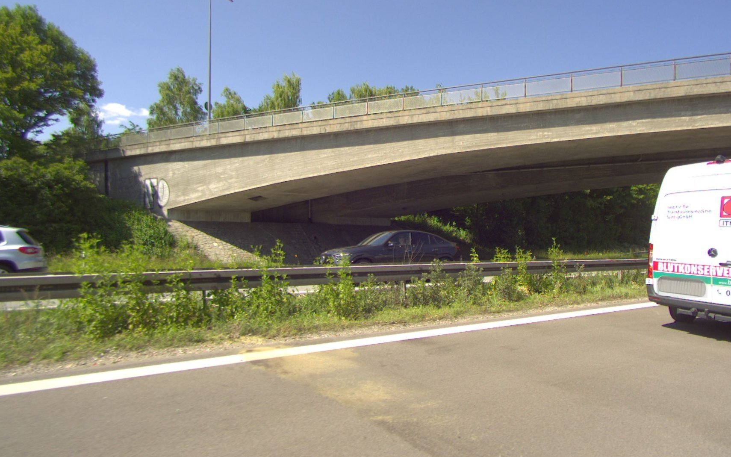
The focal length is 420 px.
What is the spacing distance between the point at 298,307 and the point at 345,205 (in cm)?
2795

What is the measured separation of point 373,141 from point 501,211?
71.4 feet

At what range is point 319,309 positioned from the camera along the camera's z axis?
7190mm

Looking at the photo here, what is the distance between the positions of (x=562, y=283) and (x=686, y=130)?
46.4ft

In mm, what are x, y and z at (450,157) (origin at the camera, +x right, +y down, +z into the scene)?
(4796, -3849, 23629)

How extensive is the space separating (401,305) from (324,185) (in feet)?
68.8

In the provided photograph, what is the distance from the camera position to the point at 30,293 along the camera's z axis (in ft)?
18.3

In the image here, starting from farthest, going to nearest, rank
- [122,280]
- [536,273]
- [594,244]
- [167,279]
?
[594,244]
[536,273]
[167,279]
[122,280]

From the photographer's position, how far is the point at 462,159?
945 inches

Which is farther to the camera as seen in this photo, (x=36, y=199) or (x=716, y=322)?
(x=36, y=199)

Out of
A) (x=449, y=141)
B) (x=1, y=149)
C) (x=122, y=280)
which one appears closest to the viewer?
(x=122, y=280)

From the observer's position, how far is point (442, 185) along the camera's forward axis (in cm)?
3206

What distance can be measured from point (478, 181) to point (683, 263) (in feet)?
87.6

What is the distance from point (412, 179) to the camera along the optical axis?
32850mm

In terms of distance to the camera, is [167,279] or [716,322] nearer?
[716,322]

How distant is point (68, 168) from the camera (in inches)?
983

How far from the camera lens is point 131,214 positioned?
27084 millimetres

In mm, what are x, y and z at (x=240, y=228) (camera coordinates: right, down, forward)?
(-9088, 30, 30790)

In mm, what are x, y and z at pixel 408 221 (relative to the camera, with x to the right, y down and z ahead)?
(4068, -618, 39442)

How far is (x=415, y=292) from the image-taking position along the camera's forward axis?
8208 millimetres

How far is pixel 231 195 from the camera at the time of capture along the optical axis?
94.5 feet

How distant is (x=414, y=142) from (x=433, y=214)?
19.3 metres

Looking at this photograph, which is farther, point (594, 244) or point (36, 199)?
point (594, 244)
